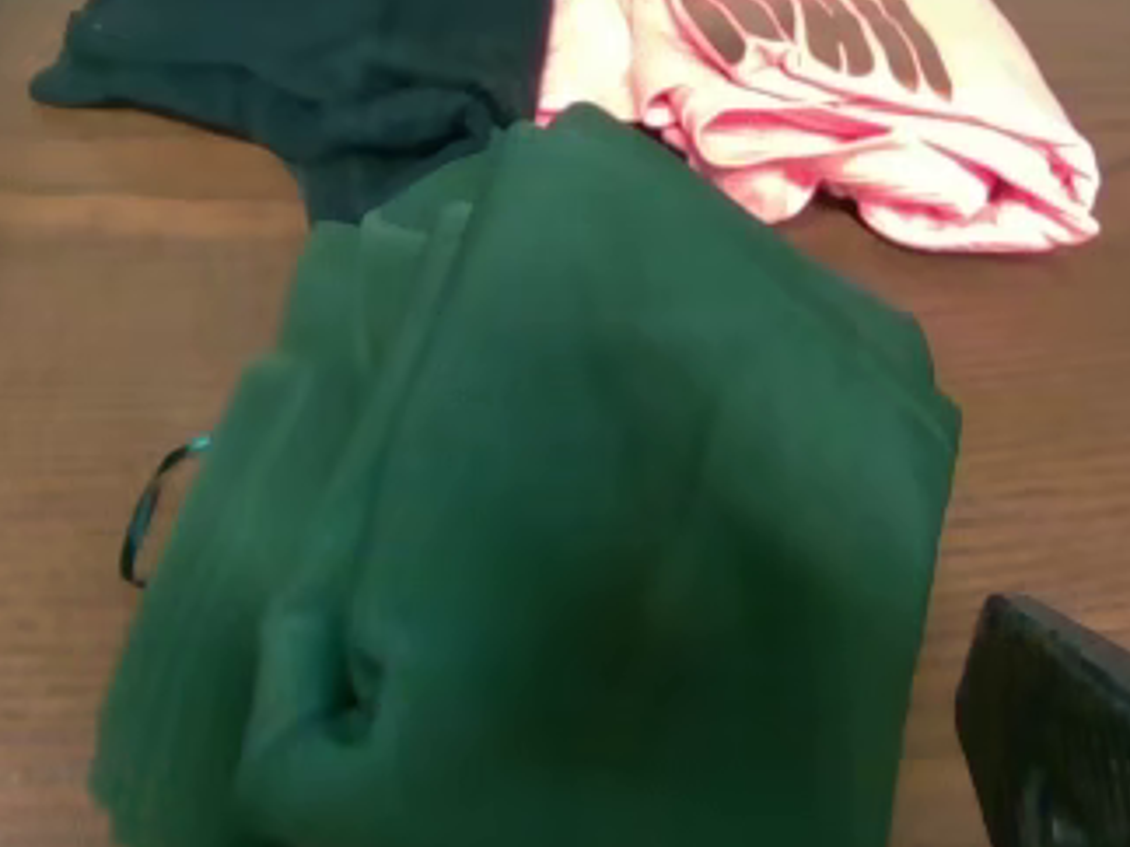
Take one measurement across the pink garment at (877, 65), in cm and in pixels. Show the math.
True size: about 15.5 cm
Edges: (559, 1), (1056, 102)
Size in the image = sqrt((1056 - 559)^2 + (102 - 1)^2) = 507 px
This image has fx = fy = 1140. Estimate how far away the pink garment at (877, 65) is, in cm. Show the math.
Depth = focal length * true size / size in the image = 1140 * 15.5 / 507 = 34.9 cm
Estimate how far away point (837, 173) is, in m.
0.309
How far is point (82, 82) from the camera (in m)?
0.357
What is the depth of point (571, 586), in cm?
17.9
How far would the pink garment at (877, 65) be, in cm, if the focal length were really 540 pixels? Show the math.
Depth = focal length * true size / size in the image = 540 * 15.5 / 507 = 16.5 cm
